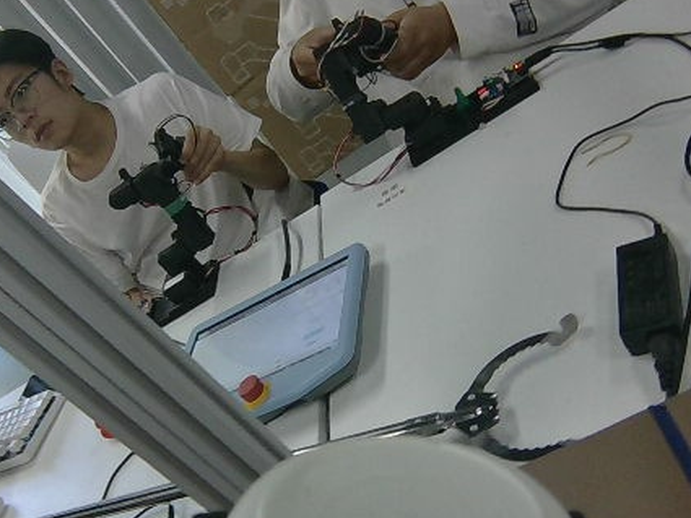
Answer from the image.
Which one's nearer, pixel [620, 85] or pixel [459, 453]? Pixel [459, 453].
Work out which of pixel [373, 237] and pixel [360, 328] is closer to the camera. Pixel [360, 328].
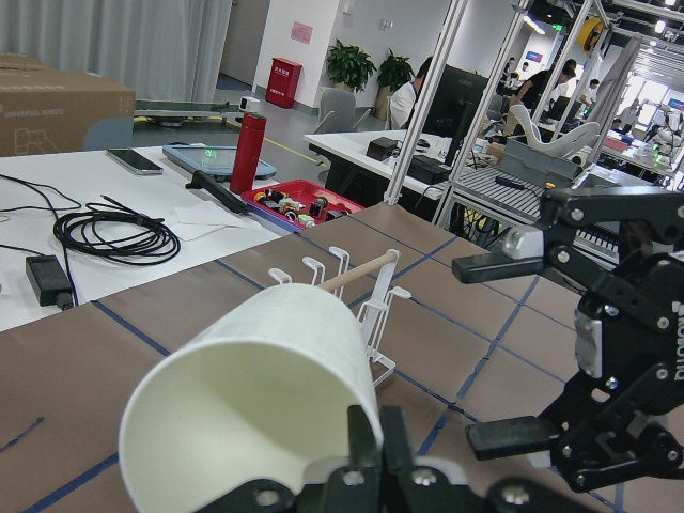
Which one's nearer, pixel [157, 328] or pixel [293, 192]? Pixel [157, 328].
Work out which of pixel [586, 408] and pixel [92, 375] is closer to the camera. Pixel [586, 408].
